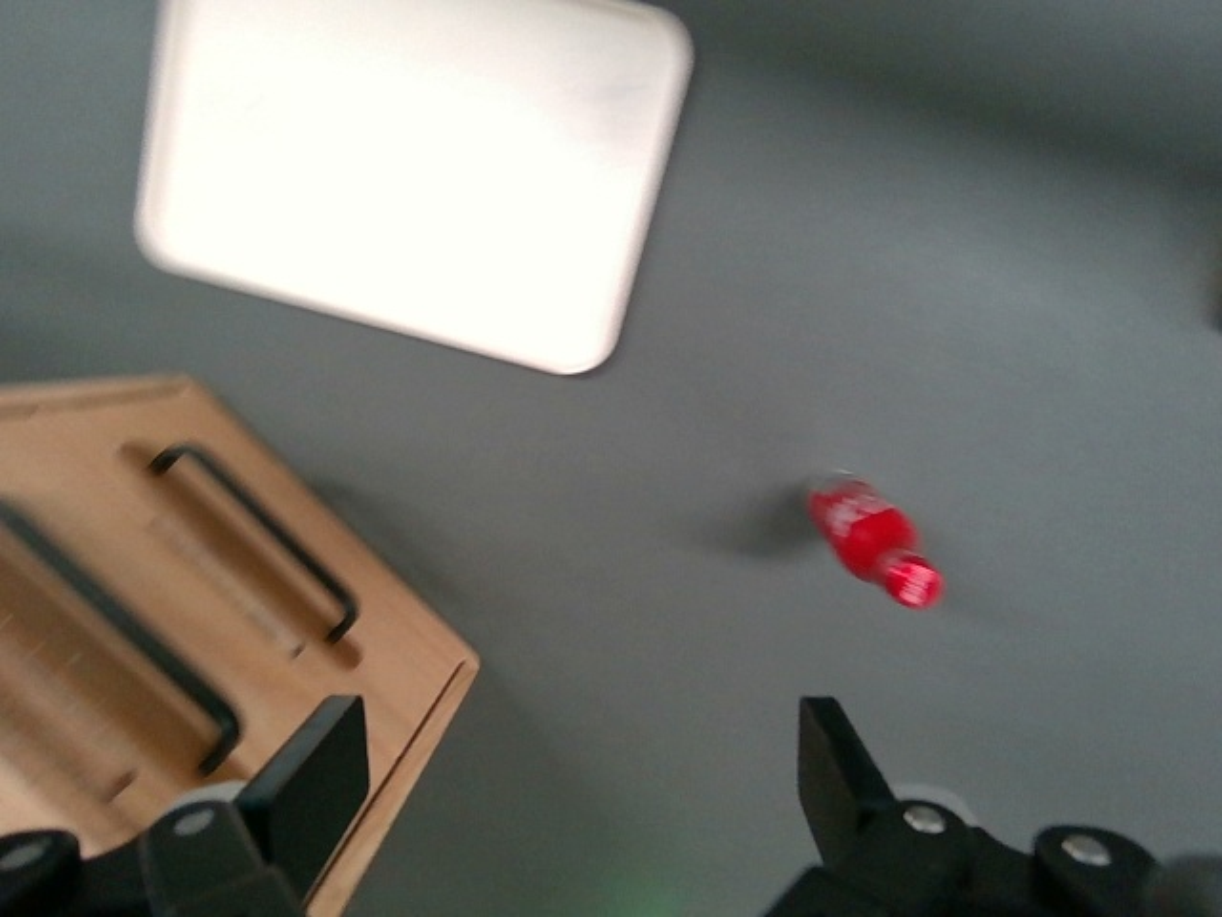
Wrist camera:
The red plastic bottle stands 18cm high.
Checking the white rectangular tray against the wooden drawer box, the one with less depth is the wooden drawer box.
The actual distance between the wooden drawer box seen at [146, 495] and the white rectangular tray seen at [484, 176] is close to 32cm.
